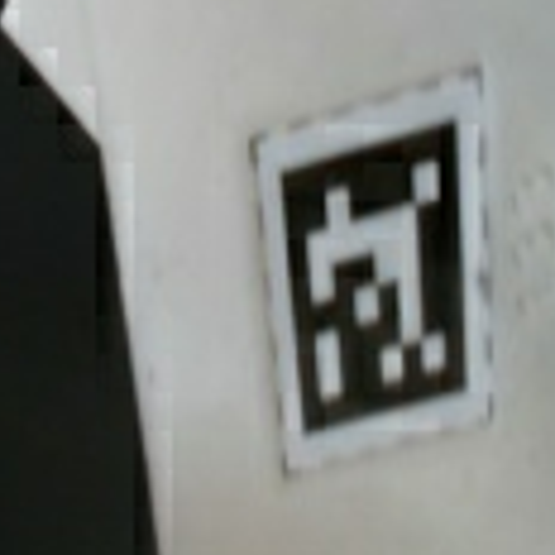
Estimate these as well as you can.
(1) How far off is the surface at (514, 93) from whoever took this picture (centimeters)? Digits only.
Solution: 8.1
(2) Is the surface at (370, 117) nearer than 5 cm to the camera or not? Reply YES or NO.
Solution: NO
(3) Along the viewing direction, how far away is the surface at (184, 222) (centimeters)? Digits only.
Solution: 8.4
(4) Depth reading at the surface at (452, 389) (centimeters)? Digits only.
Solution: 9.0
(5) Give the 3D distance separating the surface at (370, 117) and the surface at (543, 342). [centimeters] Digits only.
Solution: 2.6
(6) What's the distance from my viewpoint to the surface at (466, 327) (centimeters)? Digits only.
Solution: 8.8
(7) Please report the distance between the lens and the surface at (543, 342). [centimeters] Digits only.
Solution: 8.9
